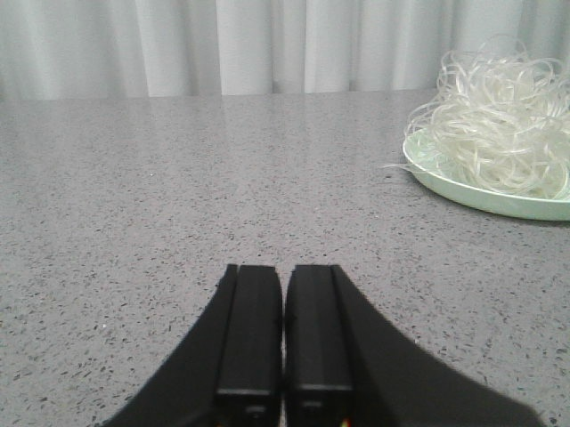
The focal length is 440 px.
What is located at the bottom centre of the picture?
Two black gripper fingers

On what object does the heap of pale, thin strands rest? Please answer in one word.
Plate

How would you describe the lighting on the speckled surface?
The lighting is soft and even, without harsh shadows.

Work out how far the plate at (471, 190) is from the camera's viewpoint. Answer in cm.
approx. 30.7 cm

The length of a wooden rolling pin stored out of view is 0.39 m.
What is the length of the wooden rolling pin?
The wooden rolling pin is 0.39 m long.

